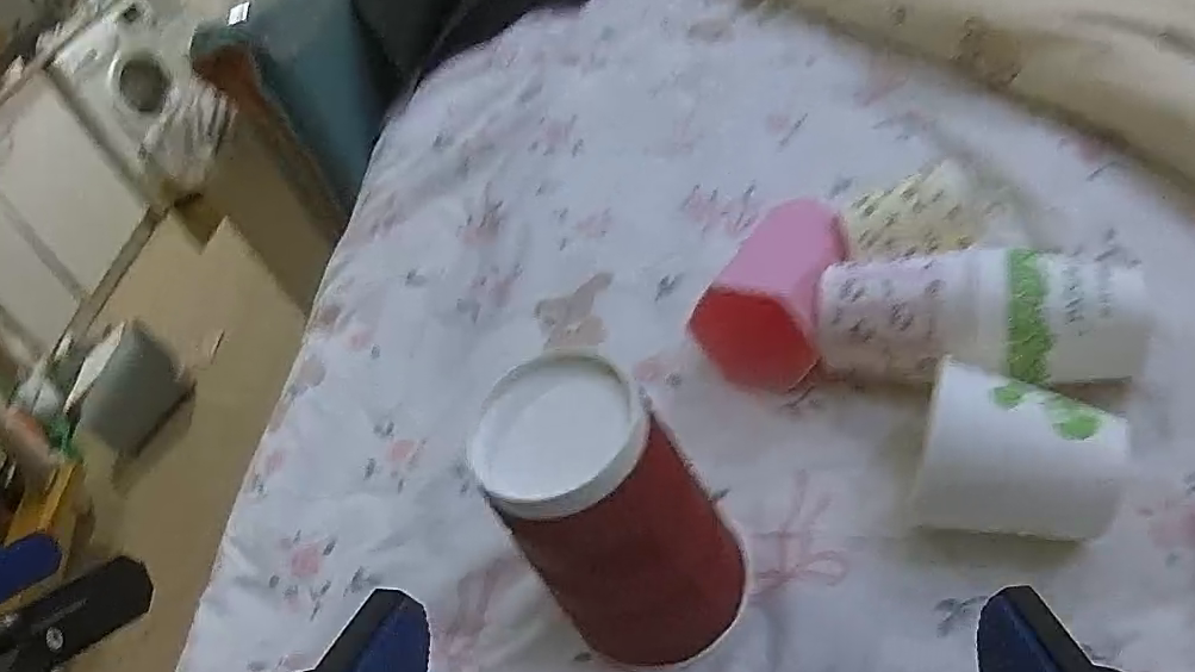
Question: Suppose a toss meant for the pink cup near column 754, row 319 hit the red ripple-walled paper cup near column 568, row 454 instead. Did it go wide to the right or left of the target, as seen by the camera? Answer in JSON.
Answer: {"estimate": "left"}

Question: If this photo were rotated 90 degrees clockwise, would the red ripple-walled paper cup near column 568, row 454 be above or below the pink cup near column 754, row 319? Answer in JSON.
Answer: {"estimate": "above"}

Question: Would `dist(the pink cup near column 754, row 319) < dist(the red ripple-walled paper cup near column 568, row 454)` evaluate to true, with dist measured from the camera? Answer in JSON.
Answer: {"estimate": "no"}

